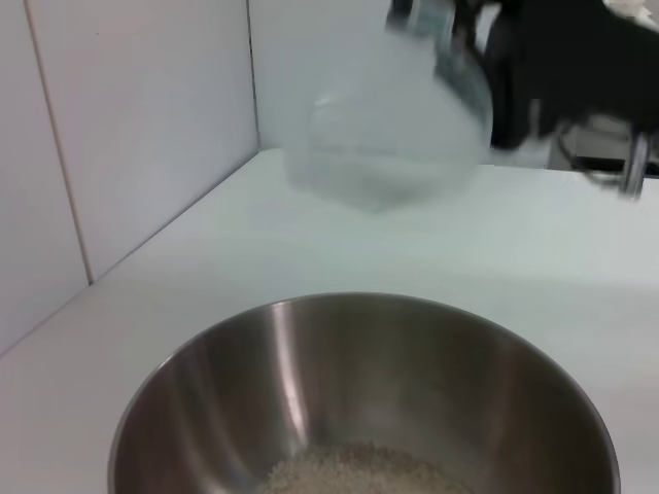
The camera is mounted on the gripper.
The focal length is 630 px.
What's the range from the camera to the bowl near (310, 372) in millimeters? 401 mm.
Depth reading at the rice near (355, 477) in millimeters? 374 mm.
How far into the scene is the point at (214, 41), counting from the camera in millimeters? 749 mm.
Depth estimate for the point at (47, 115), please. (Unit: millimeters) 507 mm.
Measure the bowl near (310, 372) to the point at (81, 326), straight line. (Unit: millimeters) 230 mm.
